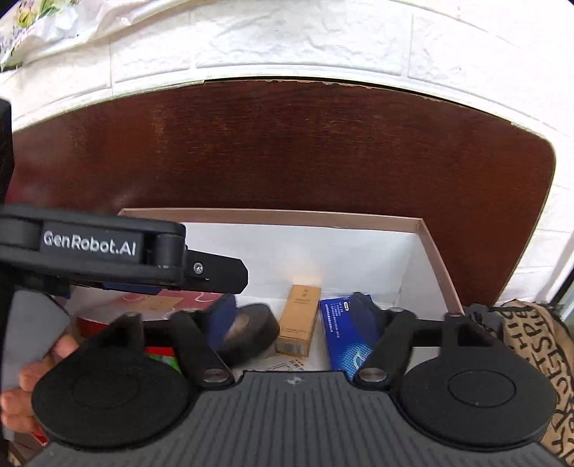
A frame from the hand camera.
I'd like the distance from the camera to point <156, 172>. (in cm) Return JSON.
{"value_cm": 22.8}
What distance separates point <453, 97> from the camera (cm)? Return JSON.
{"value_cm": 20.1}
What's the range from the camera to point <74, 152> (cm)? Return JSON.
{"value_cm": 21.8}
